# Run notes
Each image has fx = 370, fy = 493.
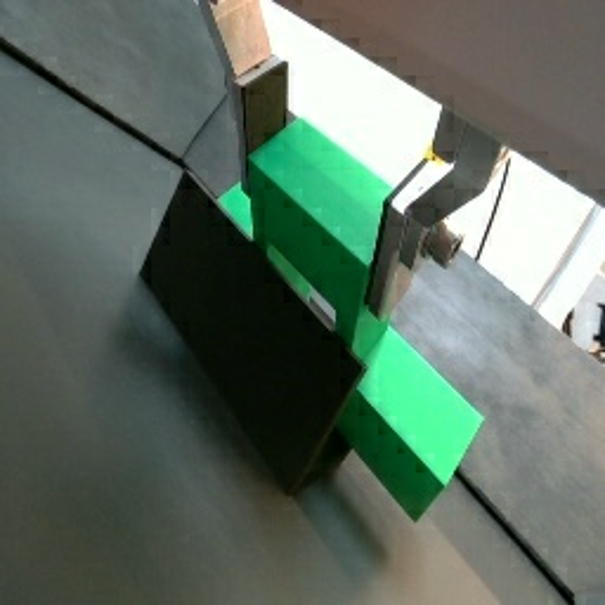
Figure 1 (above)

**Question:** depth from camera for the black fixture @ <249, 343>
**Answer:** 16.1 cm

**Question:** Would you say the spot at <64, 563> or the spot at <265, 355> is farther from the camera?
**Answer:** the spot at <265, 355>

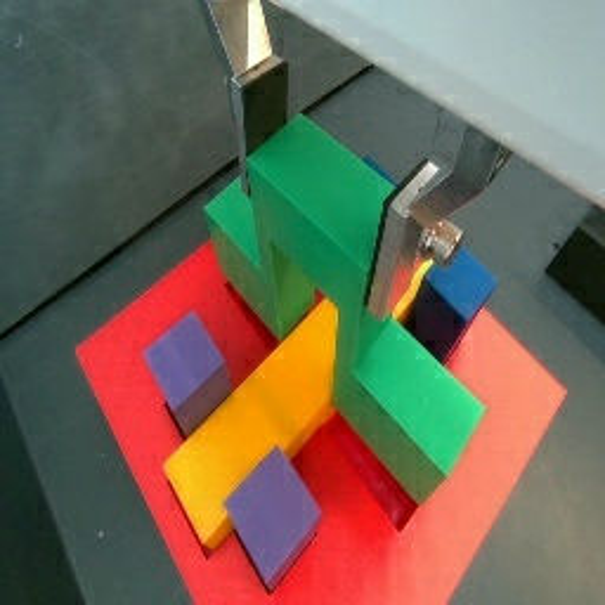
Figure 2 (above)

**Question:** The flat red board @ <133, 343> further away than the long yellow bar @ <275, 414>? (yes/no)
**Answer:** yes

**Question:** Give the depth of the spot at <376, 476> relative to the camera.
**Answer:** 22.3 cm

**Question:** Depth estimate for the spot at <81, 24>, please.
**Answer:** 30.7 cm

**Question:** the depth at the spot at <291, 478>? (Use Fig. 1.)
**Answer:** 14.6 cm

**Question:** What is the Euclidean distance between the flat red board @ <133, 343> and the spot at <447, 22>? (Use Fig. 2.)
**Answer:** 23.4 cm

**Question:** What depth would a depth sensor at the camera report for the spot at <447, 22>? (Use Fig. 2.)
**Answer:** 6.1 cm

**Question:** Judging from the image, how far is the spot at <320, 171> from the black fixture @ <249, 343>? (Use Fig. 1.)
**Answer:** 6.2 cm

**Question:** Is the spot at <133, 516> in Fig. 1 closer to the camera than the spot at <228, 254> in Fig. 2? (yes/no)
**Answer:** yes

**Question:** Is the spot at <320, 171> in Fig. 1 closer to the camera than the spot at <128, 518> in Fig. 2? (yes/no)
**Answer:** yes

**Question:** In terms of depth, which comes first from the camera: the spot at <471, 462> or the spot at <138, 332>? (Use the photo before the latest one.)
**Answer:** the spot at <138, 332>

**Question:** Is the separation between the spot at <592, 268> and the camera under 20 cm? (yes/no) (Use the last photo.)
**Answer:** no

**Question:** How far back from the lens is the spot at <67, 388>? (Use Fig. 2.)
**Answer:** 29.0 cm

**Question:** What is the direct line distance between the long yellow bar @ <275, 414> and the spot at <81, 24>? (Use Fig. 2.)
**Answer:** 29.8 cm

